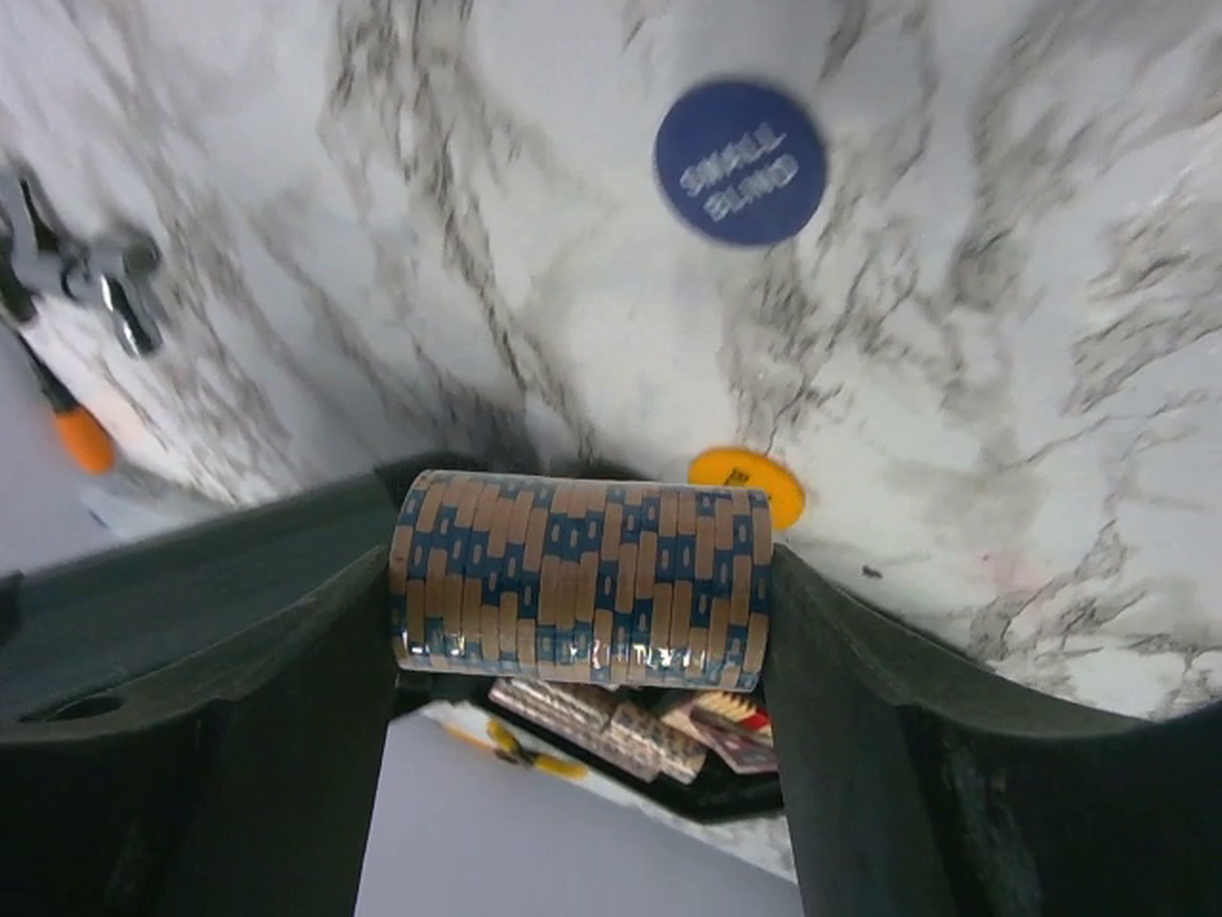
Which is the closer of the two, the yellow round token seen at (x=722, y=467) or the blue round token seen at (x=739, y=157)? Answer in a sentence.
The blue round token is nearer.
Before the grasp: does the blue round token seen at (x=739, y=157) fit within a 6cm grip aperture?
yes
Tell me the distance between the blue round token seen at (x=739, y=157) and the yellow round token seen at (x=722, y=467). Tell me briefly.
Close to 13.4cm.
